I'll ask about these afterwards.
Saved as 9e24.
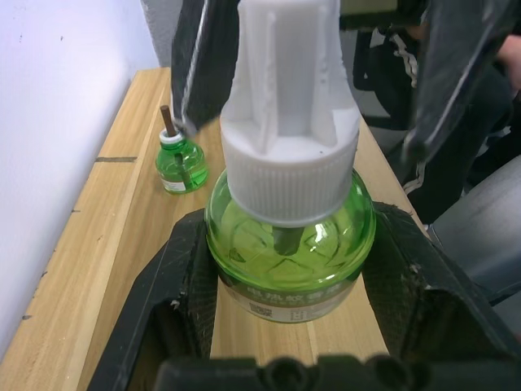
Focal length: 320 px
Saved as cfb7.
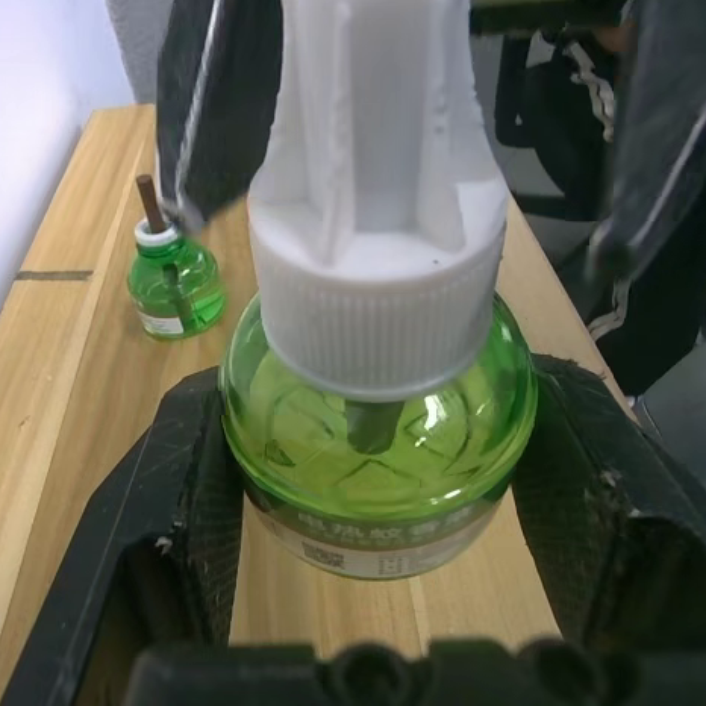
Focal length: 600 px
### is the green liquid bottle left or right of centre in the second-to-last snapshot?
left

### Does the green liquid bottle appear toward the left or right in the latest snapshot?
left

